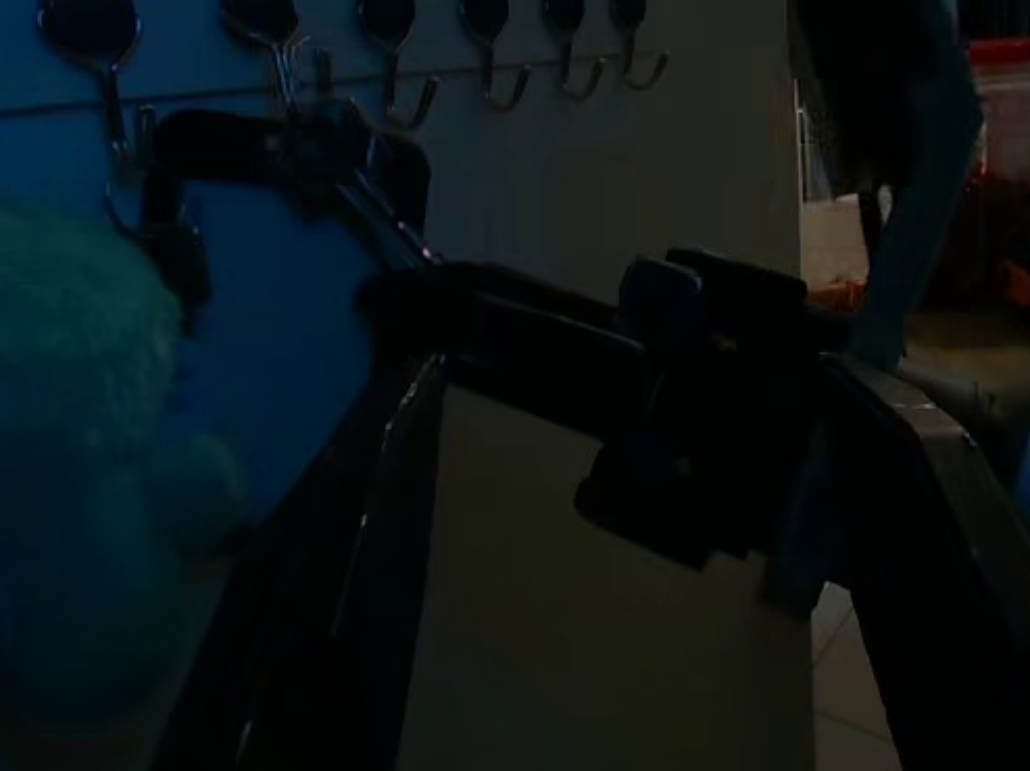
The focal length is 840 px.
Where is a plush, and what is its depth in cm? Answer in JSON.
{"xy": [71, 488], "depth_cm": 12.7}
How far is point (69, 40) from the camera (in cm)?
16.3
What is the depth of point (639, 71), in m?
0.323
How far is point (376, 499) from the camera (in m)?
0.077
